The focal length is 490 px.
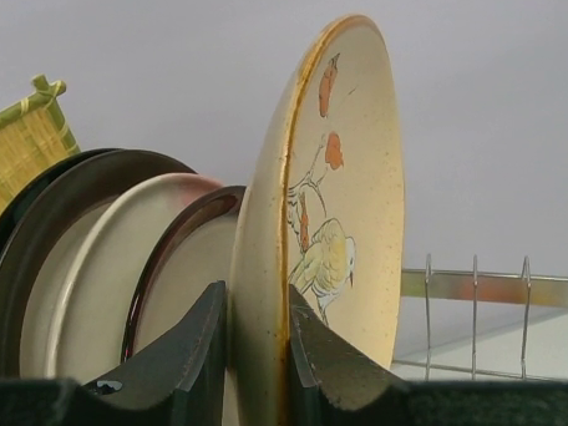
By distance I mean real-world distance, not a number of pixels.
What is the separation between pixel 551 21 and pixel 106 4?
1.300 ft

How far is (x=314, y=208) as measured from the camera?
7.72 inches

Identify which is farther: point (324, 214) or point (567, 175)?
point (567, 175)

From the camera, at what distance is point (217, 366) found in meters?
0.087

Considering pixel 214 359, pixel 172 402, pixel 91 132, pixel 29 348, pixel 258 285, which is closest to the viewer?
pixel 172 402

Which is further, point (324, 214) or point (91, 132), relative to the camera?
point (91, 132)

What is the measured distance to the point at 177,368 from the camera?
81 millimetres

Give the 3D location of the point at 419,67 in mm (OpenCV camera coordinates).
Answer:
(126, -135, 469)

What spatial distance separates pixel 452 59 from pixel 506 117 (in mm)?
97

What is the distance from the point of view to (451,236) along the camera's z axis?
0.594m

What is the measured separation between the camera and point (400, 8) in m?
0.437

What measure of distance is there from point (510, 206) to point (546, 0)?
8.83 inches

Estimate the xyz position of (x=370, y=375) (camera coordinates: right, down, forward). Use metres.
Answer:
(0.014, 0.026, 0.079)

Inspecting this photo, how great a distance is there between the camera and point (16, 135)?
0.294 meters

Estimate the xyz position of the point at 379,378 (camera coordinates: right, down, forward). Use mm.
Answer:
(15, 27, 78)

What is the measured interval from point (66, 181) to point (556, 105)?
1.623 feet

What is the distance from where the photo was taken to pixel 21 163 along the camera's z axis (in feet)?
0.980

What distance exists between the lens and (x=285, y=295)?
11.0cm

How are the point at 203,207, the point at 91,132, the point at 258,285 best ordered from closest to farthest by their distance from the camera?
the point at 258,285
the point at 203,207
the point at 91,132

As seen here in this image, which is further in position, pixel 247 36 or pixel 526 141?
pixel 526 141

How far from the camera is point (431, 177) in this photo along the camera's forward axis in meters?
0.540

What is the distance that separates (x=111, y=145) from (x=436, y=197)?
35.0 cm

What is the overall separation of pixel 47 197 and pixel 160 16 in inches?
9.58
